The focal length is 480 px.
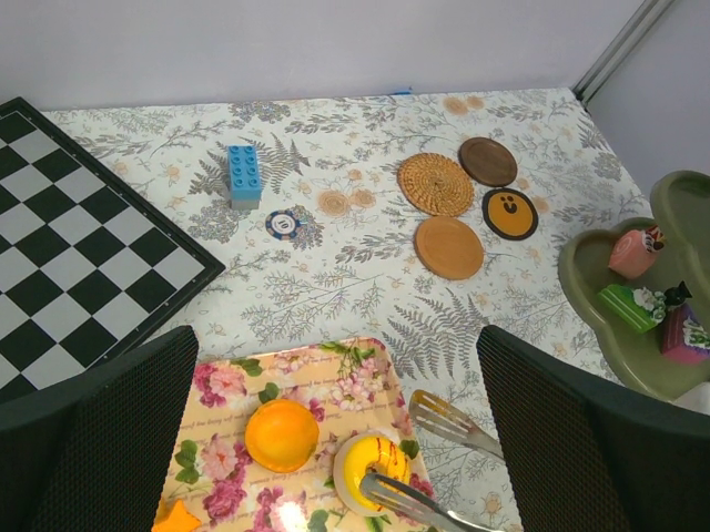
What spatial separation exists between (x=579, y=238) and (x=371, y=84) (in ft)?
1.19

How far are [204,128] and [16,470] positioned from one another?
588 mm

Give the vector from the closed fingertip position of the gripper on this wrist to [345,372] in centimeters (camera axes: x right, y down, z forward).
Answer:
(-0.5, 8.8, 33.3)

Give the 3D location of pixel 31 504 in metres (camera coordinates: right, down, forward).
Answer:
(-0.048, 0.035, 0.069)

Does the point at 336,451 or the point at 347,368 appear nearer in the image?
the point at 336,451

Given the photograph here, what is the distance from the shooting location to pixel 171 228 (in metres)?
0.49

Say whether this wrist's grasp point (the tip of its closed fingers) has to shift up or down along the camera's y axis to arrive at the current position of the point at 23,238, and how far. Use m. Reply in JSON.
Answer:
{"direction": "up", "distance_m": 0.047}

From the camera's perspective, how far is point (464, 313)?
55.8cm

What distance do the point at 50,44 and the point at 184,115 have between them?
0.511ft

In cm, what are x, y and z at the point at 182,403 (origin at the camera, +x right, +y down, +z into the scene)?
(-4.9, 3.9, 13.4)

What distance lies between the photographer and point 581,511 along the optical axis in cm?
8.6

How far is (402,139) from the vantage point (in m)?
0.68

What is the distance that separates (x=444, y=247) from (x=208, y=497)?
0.38 m

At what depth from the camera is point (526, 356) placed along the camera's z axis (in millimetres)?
113

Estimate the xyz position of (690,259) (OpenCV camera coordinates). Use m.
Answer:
(0.336, -0.006, 0.479)

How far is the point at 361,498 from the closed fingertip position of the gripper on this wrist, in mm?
310

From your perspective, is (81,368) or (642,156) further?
(642,156)

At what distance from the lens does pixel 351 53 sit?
63.4 centimetres

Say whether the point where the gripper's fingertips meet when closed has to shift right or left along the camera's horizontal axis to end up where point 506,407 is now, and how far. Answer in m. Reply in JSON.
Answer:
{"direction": "right", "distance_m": 0.044}

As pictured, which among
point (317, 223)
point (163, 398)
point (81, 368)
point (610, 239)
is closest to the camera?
point (163, 398)

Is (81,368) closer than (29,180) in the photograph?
Yes

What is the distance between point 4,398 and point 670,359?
711mm

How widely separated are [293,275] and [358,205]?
5.24 inches

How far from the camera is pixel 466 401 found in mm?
503

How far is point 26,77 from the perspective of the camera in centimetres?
51.1

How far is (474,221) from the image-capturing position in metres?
0.63

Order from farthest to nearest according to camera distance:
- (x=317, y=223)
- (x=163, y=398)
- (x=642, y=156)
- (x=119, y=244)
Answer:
1. (x=642, y=156)
2. (x=317, y=223)
3. (x=119, y=244)
4. (x=163, y=398)
